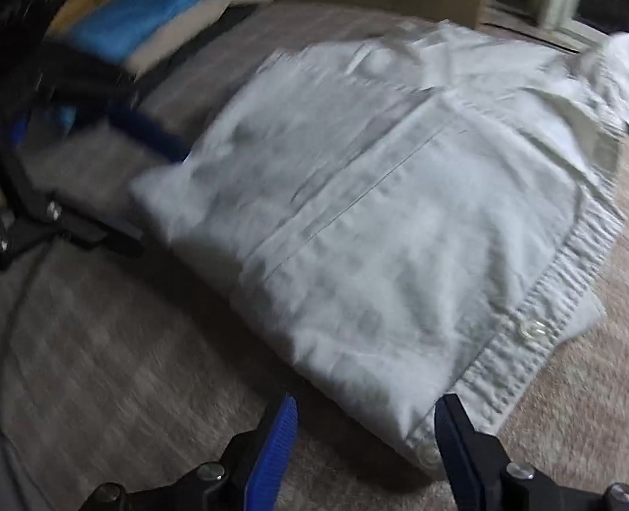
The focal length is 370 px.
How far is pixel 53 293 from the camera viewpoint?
0.219m

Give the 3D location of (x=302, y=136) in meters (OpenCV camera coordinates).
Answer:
(-0.009, -0.078, 0.232)

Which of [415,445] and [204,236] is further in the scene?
[204,236]

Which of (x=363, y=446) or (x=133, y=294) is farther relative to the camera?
(x=133, y=294)

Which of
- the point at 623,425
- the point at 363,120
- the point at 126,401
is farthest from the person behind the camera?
the point at 363,120

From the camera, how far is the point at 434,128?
8.76 inches

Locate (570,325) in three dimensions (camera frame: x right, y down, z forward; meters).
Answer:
(0.132, 0.033, 0.154)

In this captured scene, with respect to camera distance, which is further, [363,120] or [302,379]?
[363,120]

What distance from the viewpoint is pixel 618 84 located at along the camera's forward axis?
247mm

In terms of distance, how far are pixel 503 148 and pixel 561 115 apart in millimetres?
101

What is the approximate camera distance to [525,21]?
0.370m

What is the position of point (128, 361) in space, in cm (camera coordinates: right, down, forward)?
(-10.7, 5.5, 18.0)

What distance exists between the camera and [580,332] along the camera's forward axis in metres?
0.151

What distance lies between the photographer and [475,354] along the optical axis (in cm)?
15.4

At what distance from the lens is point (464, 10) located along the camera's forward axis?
13.69 inches

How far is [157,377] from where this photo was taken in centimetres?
17.3

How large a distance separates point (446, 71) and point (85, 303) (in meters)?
0.325

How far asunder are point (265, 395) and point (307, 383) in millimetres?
21

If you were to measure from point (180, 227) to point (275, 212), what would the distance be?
5.8 cm

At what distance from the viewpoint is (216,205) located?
0.700 feet

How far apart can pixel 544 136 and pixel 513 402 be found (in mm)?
196

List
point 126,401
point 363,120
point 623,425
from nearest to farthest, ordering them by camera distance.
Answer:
1. point 623,425
2. point 126,401
3. point 363,120

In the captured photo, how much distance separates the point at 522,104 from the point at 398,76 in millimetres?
103
